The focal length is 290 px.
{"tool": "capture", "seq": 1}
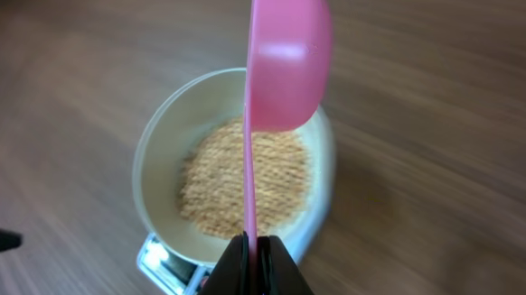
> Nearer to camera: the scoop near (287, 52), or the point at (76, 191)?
The scoop near (287, 52).
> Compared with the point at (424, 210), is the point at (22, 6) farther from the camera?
Yes.
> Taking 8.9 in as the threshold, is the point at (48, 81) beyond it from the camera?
Yes.
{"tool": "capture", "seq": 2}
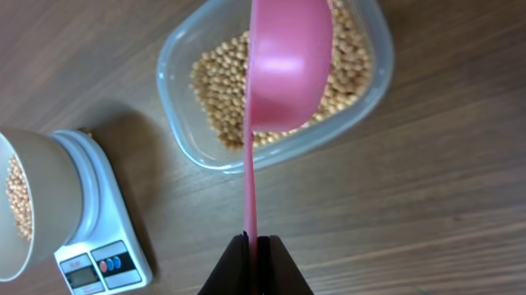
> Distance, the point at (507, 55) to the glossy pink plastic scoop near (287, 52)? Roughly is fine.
7 in.
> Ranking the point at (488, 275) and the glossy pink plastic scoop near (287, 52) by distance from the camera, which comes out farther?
The point at (488, 275).
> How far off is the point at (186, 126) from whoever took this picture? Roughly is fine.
9 in.
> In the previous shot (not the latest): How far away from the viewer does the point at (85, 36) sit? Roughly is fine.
20 in.
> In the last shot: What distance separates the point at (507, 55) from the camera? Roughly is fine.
8 in.
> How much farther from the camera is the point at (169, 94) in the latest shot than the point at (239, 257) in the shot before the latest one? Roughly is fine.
6 in.
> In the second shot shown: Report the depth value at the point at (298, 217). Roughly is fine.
10 in.
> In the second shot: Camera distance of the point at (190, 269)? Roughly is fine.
13 in.
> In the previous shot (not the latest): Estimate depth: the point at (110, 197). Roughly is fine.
15 in.
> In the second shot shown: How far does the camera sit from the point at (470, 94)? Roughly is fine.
8 in.
